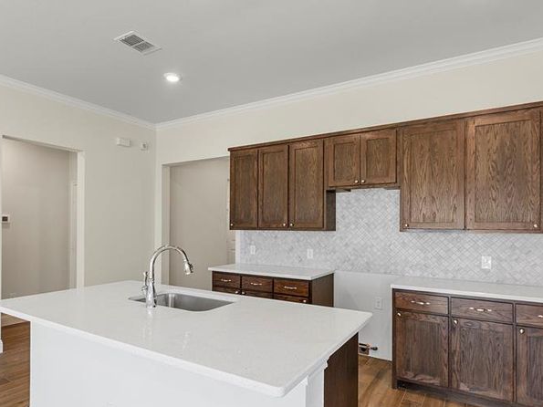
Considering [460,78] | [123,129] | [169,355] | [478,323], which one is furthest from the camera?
[123,129]

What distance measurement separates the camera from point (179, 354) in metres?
1.32

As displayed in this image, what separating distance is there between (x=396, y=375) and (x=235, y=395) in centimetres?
196

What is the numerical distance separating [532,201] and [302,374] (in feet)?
8.06

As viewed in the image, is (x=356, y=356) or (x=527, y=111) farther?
(x=527, y=111)

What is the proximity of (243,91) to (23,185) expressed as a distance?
3.59m

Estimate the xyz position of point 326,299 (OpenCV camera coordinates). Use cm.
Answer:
(58, 103, 377)

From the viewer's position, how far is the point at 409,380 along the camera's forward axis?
2.86 m

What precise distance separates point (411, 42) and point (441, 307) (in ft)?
7.10

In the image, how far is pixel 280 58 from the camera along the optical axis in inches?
133

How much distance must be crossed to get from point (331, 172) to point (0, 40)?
313cm

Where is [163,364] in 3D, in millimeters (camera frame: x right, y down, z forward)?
(-521, 782, 1703)

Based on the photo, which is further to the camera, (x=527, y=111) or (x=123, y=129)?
(x=123, y=129)

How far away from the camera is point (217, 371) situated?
3.88 feet

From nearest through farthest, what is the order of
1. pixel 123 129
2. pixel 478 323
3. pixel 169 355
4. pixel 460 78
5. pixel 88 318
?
pixel 169 355, pixel 88 318, pixel 478 323, pixel 460 78, pixel 123 129

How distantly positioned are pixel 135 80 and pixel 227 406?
11.5ft

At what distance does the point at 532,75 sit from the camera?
3054 mm

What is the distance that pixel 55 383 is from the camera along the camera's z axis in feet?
7.22

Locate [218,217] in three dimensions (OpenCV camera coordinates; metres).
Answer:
(-1.00, 0.28, 6.79)

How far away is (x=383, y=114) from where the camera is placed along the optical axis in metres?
3.70

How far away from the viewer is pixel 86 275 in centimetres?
452

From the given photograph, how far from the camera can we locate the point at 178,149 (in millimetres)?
5363
